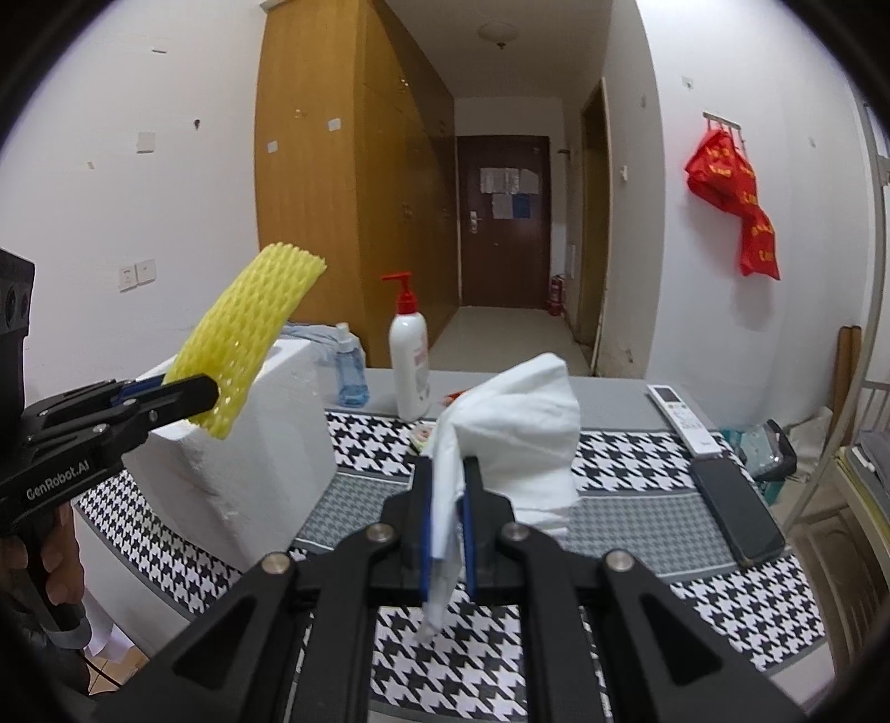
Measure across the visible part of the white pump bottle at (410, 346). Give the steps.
Real span: about 5.4 cm
Opposite edges: (389, 348), (428, 345)
Apparent span = sqrt((428 - 389)^2 + (348 - 345)^2) = 39 px
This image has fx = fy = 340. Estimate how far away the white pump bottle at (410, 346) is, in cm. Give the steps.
Depth = focal length * real span / apparent span = 340 * 5.4 / 39 = 47.1 cm
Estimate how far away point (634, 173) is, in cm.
123.7
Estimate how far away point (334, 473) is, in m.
0.37
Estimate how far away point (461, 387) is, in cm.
56.2
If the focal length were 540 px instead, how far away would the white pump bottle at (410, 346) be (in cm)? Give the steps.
Depth = focal length * real span / apparent span = 540 * 5.4 / 39 = 74.8 cm
